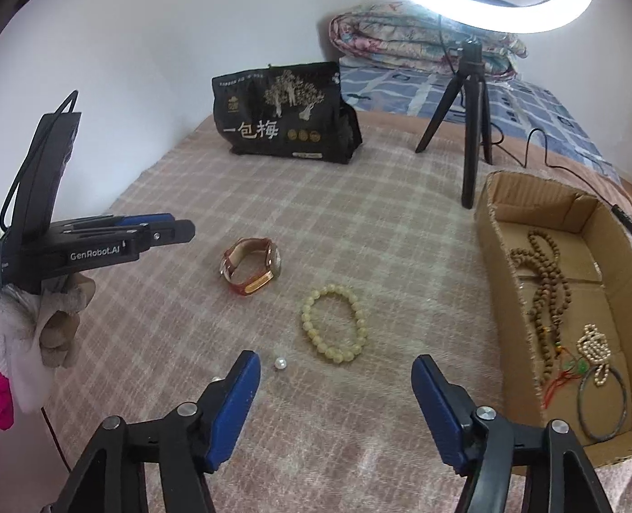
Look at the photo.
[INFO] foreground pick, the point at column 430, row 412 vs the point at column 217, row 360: the point at column 430, row 412
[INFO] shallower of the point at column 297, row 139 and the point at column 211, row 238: the point at column 211, row 238
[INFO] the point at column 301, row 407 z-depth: 0.176 m
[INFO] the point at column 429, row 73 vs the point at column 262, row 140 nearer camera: the point at column 262, row 140
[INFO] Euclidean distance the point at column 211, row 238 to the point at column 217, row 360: 0.151 m
